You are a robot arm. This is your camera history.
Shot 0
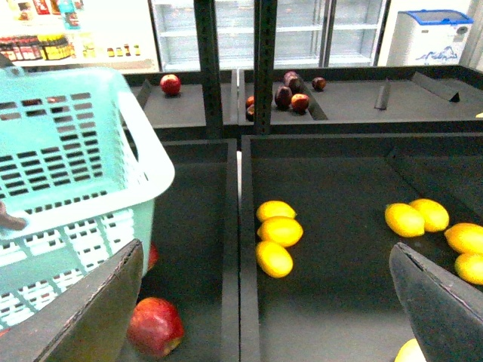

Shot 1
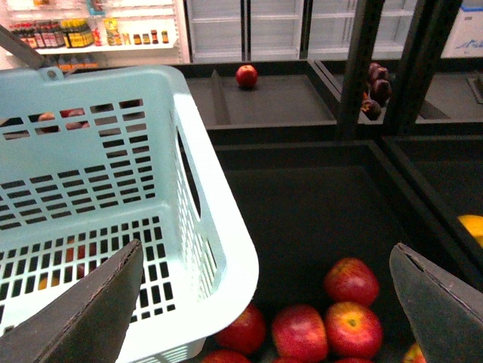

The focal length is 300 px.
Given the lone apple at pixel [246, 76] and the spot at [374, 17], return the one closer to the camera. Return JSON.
{"estimate": "spot at [374, 17]"}

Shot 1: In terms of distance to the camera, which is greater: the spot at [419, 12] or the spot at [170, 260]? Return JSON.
{"estimate": "spot at [419, 12]"}

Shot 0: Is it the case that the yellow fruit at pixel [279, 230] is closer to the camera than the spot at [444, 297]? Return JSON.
{"estimate": false}

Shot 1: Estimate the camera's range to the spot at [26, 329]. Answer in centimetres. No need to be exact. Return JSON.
{"estimate_cm": 6}

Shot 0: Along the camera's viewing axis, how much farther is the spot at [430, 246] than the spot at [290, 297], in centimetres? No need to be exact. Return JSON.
{"estimate_cm": 10}

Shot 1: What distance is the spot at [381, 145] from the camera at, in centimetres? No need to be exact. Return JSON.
{"estimate_cm": 83}

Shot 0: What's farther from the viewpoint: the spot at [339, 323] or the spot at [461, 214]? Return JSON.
{"estimate": "spot at [461, 214]"}

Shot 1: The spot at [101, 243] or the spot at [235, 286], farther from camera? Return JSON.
{"estimate": "spot at [101, 243]"}

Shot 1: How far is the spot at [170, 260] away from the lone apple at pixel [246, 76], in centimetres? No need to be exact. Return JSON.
{"estimate_cm": 88}

